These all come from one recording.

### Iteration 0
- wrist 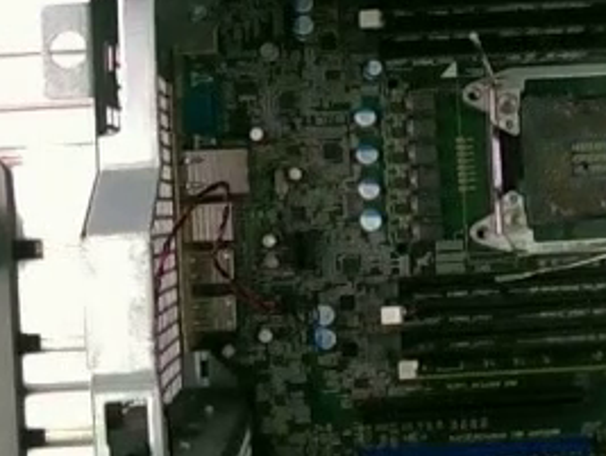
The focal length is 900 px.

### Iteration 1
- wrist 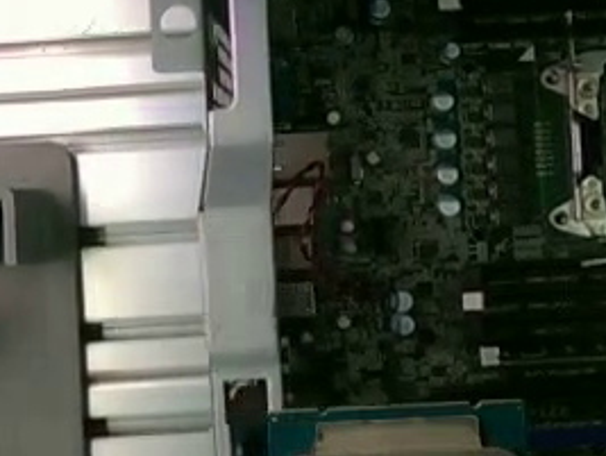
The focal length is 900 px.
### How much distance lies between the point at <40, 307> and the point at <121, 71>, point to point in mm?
103 mm

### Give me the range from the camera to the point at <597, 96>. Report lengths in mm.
346 mm

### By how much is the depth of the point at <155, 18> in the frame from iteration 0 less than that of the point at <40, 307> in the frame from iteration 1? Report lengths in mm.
149 mm

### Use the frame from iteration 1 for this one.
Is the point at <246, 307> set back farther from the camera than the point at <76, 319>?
nope

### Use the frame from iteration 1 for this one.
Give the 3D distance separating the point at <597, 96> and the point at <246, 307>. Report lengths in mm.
202 mm

